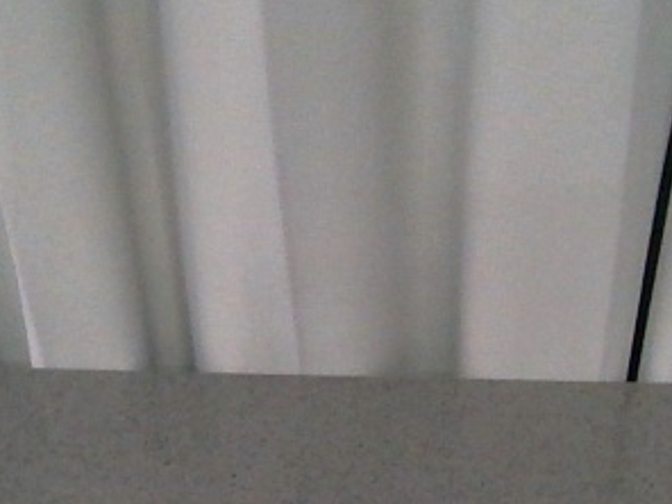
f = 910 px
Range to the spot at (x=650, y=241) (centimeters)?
62.8 cm
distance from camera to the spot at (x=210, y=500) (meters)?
0.526 m
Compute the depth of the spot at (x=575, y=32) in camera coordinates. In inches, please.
20.8 in
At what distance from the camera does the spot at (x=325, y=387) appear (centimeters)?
63.3 cm
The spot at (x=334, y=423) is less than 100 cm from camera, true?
Yes
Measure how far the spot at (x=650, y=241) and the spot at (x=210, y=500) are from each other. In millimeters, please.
347 mm
